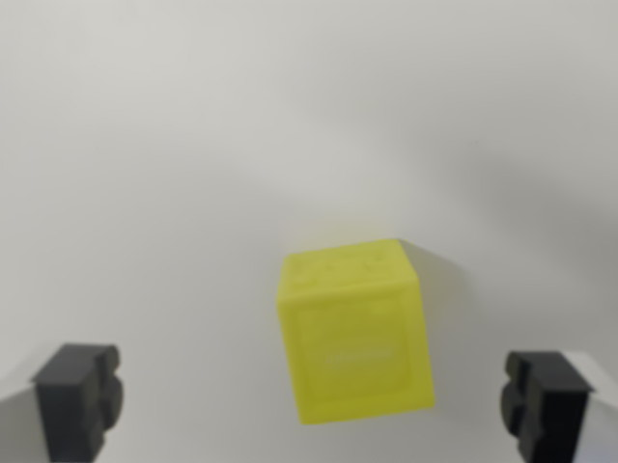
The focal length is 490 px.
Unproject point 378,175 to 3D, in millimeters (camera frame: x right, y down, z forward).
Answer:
(26, -27, 213)

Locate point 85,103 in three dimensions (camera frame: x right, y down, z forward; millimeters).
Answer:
(-98, -56, 207)

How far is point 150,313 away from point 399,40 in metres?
0.166

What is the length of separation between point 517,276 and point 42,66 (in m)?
0.224

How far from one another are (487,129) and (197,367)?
0.173m

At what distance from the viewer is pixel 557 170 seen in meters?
0.208

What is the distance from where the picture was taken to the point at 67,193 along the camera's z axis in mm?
218

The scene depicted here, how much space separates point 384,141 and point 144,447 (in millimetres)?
194

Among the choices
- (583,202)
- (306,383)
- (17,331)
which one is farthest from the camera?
(17,331)

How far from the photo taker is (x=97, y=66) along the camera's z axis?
0.665 feet

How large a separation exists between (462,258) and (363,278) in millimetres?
61

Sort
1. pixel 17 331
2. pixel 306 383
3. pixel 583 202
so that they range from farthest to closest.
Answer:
pixel 17 331 → pixel 583 202 → pixel 306 383

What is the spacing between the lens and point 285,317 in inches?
7.15

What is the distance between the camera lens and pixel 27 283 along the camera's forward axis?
229mm

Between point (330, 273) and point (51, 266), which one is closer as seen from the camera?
point (330, 273)

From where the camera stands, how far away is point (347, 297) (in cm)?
17.8

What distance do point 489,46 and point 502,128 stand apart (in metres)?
0.033

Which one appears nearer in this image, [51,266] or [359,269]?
[359,269]

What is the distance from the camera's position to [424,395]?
19.0cm

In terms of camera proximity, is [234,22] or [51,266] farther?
[51,266]

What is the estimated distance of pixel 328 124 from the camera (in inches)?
8.16

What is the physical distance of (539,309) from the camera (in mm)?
225

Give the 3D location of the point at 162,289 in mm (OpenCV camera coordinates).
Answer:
(-73, 25, 230)
